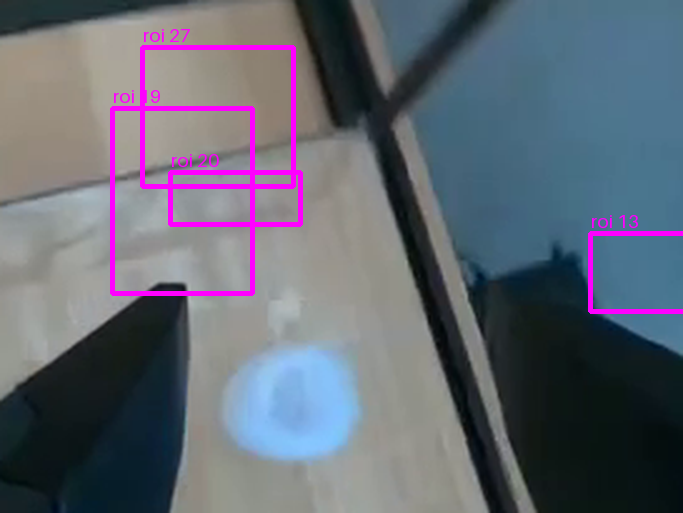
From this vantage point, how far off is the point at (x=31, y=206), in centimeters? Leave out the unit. 27.6
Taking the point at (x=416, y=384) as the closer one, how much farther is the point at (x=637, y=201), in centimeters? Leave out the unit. 110.0
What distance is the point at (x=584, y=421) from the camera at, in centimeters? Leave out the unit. 8.7
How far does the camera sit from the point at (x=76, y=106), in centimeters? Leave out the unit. 33.1
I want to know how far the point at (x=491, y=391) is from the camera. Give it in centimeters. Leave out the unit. 31.8
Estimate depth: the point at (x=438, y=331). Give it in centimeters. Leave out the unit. 30.8
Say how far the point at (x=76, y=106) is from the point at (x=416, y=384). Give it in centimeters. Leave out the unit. 17.7
